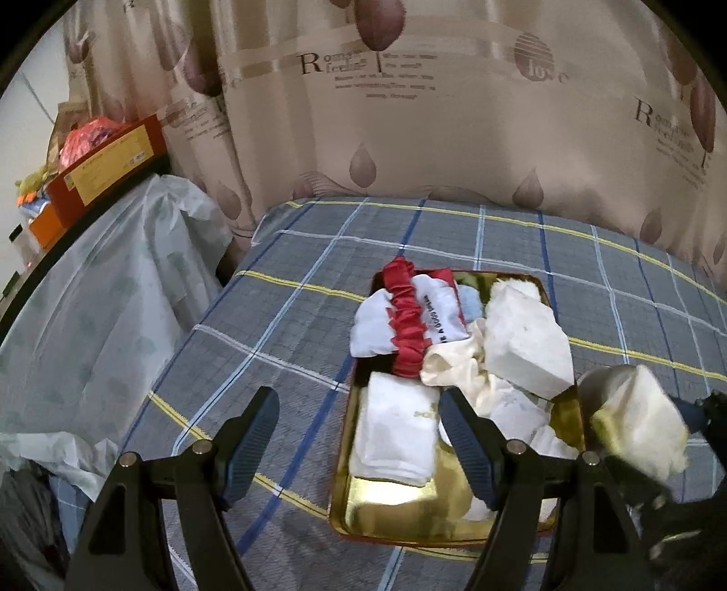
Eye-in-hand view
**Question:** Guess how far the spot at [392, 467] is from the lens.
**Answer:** 16.8 cm

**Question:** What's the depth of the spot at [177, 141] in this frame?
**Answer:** 50.7 cm

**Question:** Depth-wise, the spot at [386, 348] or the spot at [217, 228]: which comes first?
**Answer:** the spot at [386, 348]

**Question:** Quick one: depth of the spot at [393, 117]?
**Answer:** 35.2 cm

